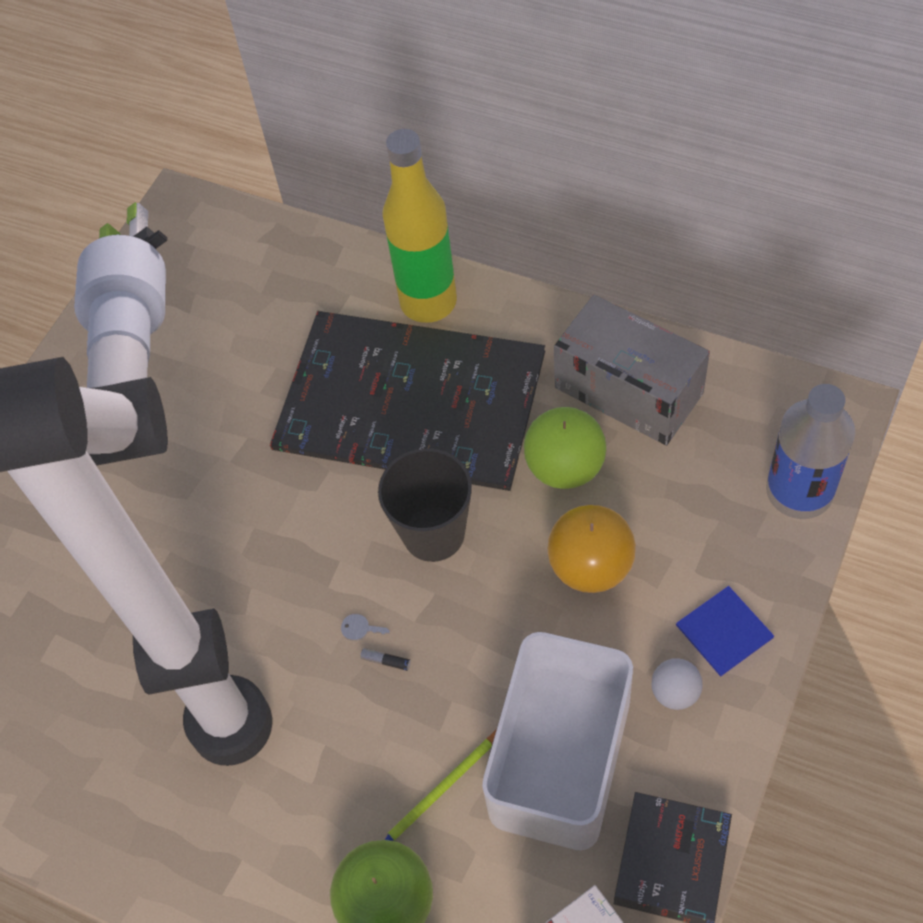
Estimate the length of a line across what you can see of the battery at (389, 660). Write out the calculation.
True span ≈ 4.5 cm
Edge pixels: (360, 653), (409, 665)
Apparent span = √((409 - 360)² + (665 - 653)²) = 50 px
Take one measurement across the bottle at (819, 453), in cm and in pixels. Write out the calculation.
True span ≈ 6.1 cm
Edge pixels: (777, 439), (846, 462)
Apparent span = √((846 - 777)² + (462 - 439)²) = 73 px
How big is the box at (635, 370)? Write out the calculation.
True span ≈ 14.2 cm
Edge pixels: (563, 333), (696, 402)
Apparent span = √((696 - 563)² + (402 - 333)²) = 150 px
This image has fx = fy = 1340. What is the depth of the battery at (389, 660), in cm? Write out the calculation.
Distance from the camera = focal length · true span / apparent span = 1340 · 4.5 / 50 = 120.6 cm
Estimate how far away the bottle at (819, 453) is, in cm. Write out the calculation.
Distance from the camera = focal length · true span / apparent span = 1340 · 6.1 / 73 = 112.0 cm
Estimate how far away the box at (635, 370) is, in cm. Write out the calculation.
Distance from the camera = focal length · true span / apparent span = 1340 · 14.2 / 150 = 126.9 cm
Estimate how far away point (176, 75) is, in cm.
287.5
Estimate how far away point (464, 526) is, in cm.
120.2
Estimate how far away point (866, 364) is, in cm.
159.7
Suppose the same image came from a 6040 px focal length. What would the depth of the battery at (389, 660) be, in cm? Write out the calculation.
Distance from the camera = focal length · true span / apparent span = 6040 · 4.5 / 50 = 543.6 cm
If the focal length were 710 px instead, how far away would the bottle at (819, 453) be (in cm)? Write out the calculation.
Distance from the camera = focal length · true span / apparent span = 710 · 6.1 / 73 = 59.3 cm
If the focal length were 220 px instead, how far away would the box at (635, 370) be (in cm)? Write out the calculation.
Distance from the camera = focal length · true span / apparent span = 220 · 14.2 / 150 = 20.8 cm
